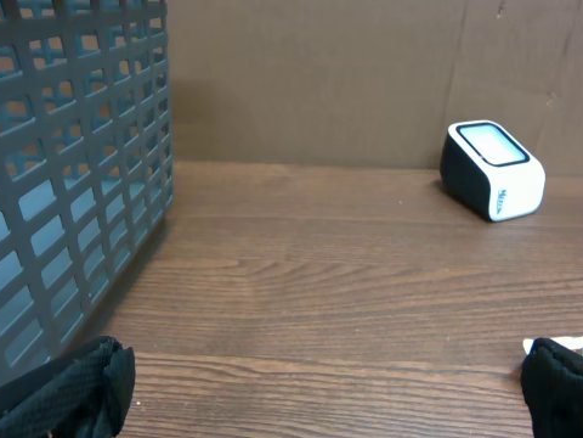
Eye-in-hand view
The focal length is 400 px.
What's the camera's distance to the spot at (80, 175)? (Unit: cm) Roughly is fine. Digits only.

26

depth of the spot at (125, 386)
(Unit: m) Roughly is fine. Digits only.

0.10

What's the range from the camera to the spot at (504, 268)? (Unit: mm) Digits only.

393

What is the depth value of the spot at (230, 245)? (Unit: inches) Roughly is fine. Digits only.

17

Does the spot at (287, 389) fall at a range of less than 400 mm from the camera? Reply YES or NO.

YES

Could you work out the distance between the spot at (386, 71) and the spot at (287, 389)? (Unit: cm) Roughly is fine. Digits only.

45

